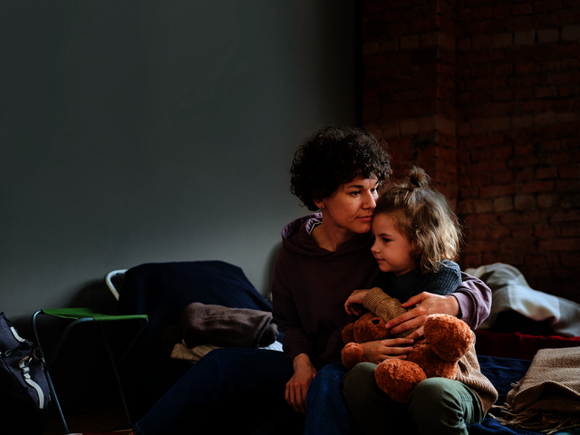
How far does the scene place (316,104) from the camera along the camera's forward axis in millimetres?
3744

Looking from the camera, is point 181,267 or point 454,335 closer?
point 454,335

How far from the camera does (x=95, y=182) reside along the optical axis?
99.6 inches

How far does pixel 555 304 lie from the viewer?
8.71 ft

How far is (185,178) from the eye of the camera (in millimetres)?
2898

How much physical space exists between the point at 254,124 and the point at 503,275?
1.76 metres

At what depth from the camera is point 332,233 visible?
1.66 metres

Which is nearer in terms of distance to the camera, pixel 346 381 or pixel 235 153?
pixel 346 381

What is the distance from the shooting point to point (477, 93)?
12.3ft

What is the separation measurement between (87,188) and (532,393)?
2.08 metres

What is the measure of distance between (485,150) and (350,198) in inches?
99.7

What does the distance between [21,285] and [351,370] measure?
169 centimetres

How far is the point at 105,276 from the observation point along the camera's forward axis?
2.54 m

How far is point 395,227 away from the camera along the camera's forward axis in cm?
145

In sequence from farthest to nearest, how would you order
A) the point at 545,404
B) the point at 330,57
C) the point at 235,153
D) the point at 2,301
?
the point at 330,57 > the point at 235,153 > the point at 2,301 > the point at 545,404

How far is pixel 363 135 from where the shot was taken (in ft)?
5.42

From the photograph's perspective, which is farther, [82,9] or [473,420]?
[82,9]

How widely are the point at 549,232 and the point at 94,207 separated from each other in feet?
9.75

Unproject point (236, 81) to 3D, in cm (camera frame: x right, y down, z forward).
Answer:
(-34, -85, 320)

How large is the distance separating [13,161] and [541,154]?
129 inches

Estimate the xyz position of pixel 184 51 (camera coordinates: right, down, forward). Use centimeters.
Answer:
(-60, -95, 292)

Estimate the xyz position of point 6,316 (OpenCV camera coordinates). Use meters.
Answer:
(-1.23, 0.43, 2.22)

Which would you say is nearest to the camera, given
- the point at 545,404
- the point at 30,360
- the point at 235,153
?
the point at 545,404
